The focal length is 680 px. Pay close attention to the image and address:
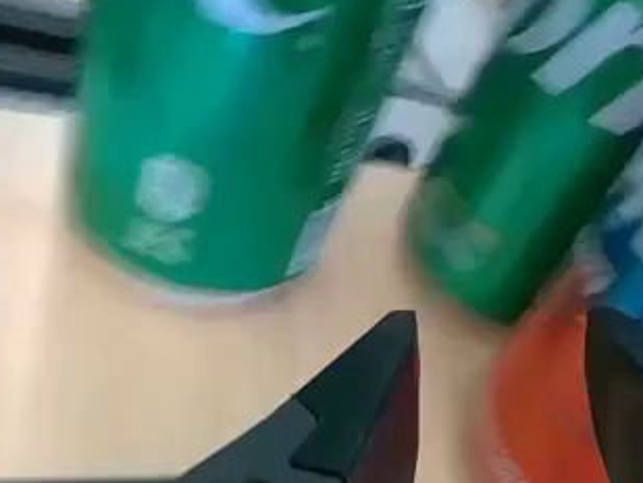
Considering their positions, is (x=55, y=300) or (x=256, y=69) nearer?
(x=256, y=69)

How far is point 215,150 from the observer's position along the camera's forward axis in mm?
139

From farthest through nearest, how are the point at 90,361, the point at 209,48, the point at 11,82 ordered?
1. the point at 11,82
2. the point at 90,361
3. the point at 209,48

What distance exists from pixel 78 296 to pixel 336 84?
2.98 inches

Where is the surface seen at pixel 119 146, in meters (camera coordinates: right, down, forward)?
(-0.041, -0.020, 0.150)

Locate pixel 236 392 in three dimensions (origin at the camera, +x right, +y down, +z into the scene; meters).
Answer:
(-0.018, 0.033, 0.152)

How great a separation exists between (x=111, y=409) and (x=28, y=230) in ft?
0.17

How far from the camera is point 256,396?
153mm

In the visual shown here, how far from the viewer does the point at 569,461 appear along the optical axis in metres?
0.12

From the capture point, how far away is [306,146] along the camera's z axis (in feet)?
0.46

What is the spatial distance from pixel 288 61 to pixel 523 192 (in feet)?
0.23

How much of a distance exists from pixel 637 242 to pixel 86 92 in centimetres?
11.9

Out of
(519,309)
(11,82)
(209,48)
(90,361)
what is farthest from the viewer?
(11,82)

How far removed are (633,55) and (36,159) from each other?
149mm

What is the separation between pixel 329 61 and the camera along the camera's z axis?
12.6 cm

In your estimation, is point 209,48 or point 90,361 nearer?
point 209,48

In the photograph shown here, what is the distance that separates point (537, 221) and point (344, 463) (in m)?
0.12

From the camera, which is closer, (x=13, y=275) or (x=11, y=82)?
(x=13, y=275)

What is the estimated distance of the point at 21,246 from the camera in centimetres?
16.5

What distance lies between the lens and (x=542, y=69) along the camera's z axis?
0.15 m

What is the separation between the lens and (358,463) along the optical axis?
6.2 centimetres

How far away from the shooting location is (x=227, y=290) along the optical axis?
0.16m

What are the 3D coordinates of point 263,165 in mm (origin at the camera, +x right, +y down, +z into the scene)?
(-11, -15, 141)
